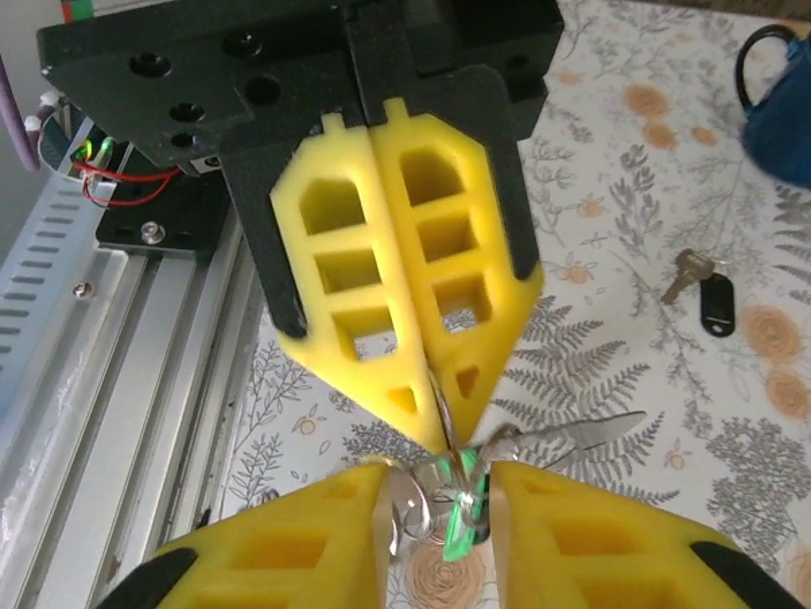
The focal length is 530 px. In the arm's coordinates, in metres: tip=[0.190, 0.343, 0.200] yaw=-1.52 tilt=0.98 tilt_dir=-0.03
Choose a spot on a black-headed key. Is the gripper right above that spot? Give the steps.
Black-headed key: pixel (713, 299)
Spot straight below the gripper: (392, 558)
Offset right in the image ~ 0.205 m
Offset up in the image ~ 0.149 m
Image right, in the arm's axes = (cos(yaw), sin(yaw)) = (cos(-1.52), sin(-1.52)) = (0.051, -0.999)
Image up, in the arm's axes = (-sin(yaw), cos(yaw)) = (0.999, 0.051)
Move = offset right * image right + offset up * image up = 0.205 * (0.051, -0.999) + 0.149 * (0.999, 0.051) = (0.159, -0.197) m
New position = tip + move = (0.190, 0.343) + (0.159, -0.197) = (0.349, 0.146) m
Distance to move = sqrt(0.159**2 + (-0.197)**2) = 0.253 m
Lined up (within 0.02 m)? 0.253 >= 0.02, so no
